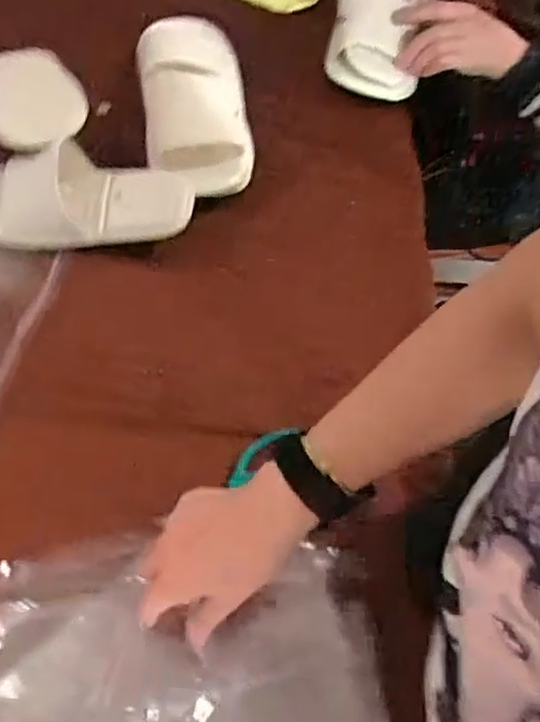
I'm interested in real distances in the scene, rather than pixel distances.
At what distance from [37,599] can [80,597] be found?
0.109 feet

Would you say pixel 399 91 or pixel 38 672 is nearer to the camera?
pixel 38 672

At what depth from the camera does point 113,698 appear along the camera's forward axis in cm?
49.3

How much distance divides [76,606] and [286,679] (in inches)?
6.69

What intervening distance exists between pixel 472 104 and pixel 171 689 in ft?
2.505

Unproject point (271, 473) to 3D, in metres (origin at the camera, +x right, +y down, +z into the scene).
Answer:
(0.000, 0.074, 0.467)

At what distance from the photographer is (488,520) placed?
0.332 metres

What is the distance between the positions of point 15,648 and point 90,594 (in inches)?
2.58

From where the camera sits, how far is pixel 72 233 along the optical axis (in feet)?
2.316

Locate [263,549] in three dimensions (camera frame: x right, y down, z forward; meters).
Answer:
(-0.004, 0.123, 0.460)

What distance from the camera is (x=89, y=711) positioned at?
0.491 m

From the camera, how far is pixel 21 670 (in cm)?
47.4

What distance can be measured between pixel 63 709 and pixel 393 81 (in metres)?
0.761

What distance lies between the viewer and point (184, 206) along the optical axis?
2.344ft

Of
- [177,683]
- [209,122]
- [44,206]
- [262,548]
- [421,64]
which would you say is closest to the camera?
[262,548]

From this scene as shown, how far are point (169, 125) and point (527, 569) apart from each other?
0.596 metres

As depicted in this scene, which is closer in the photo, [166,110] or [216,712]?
[216,712]

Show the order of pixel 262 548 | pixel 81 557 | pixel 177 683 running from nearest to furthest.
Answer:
pixel 262 548
pixel 177 683
pixel 81 557

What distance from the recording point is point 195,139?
0.762 metres

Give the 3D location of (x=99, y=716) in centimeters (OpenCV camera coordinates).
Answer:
(-12.1, 25.1, 49.2)

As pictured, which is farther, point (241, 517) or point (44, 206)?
point (44, 206)

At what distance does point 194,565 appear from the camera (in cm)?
47.5

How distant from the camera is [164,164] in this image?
29.03 inches
